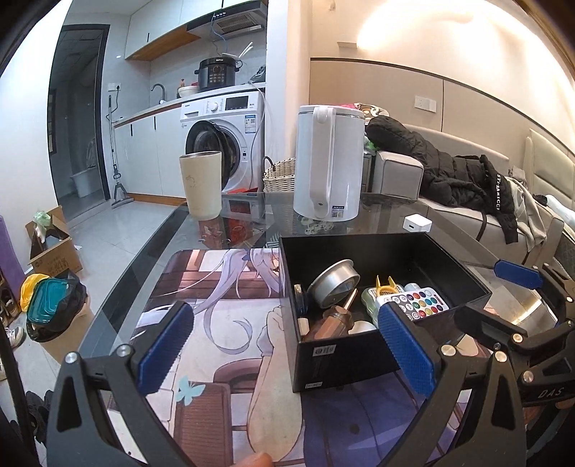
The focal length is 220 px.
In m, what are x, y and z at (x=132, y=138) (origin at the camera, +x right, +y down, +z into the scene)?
(-1.445, -0.941, 1.544)

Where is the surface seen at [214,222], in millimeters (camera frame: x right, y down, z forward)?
(-136, -30, 404)

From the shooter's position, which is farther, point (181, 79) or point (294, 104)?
point (181, 79)

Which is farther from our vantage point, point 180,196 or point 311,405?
point 180,196

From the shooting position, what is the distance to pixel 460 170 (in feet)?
2.91

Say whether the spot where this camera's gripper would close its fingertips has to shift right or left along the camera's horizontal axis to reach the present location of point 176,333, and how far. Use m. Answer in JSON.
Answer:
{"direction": "left", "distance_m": 0.049}

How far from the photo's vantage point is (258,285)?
252mm

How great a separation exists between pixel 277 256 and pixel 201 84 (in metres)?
1.46

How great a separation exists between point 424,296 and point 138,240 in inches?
60.56

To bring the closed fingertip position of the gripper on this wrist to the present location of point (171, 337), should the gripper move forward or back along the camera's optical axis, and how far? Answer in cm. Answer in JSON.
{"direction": "back", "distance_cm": 5.1}

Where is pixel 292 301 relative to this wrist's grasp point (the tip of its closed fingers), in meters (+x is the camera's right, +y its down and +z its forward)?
(0.004, 0.003, 0.001)

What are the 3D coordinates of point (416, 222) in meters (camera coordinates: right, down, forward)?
(0.255, -0.031, 0.379)

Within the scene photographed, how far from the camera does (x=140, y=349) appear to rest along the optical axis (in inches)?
2.39

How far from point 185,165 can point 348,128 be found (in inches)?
11.80

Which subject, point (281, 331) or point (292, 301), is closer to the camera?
point (292, 301)

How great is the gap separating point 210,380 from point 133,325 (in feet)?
0.36

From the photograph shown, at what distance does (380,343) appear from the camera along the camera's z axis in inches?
4.56

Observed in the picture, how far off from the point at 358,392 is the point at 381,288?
107 mm

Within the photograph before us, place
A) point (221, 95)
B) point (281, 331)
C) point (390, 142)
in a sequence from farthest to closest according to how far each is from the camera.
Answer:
point (221, 95), point (390, 142), point (281, 331)

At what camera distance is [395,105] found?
4.032ft

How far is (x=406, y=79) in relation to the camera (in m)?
1.10

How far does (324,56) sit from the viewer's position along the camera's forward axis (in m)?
1.23

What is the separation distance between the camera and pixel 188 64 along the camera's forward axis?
149.4cm

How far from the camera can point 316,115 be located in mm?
295

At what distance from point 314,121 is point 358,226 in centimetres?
21.2

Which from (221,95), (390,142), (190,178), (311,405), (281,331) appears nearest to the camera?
(311,405)

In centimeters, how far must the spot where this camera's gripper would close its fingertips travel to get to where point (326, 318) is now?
4.6
